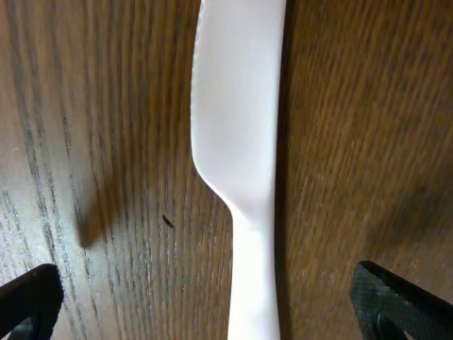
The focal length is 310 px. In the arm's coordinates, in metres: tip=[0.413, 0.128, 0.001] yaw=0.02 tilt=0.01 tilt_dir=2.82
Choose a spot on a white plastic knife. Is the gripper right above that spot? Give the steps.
White plastic knife: pixel (240, 25)
Where the gripper would land: (206, 256)
Offset right in the picture: about 0.007 m
Offset up in the picture: about 0.072 m
Picture right, in the arm's axes = (cos(yaw), sin(yaw)) = (cos(0.02), sin(0.02)) = (1.000, 0.020)
Picture up, in the arm's axes = (-sin(yaw), cos(yaw)) = (-0.020, 1.000)
Move = offset right * picture right + offset up * picture up = 0.007 * (1.000, 0.020) + 0.072 * (-0.020, 1.000) = (0.006, 0.072) m
New position = tip + move = (0.413, 0.128) + (0.006, 0.072) = (0.419, 0.200) m
Distance to move = sqrt(0.006^2 + 0.072^2) = 0.072 m
Lined up (within 0.02 m)? 0.072 >= 0.02, so no
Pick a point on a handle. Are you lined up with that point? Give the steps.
Handle: pixel (252, 315)
Where the gripper would land: (206, 256)
Offset right in the picture: about 0.017 m
Offset up in the picture: about -0.024 m
Picture right, in the arm's axes = (cos(yaw), sin(yaw)) = (cos(0.02), sin(0.02)) = (1.000, 0.020)
Picture up, in the arm's axes = (-sin(yaw), cos(yaw)) = (-0.020, 1.000)
Move = offset right * picture right + offset up * picture up = 0.017 * (1.000, 0.020) + (-0.024) * (-0.020, 1.000) = (0.017, -0.024) m
New position = tip + move = (0.413, 0.128) + (0.017, -0.024) = (0.430, 0.104) m
Distance to move = sqrt(0.017^2 + (-0.024)^2) = 0.029 m
Lined up (within 0.02 m)? 0.029 >= 0.02, so no
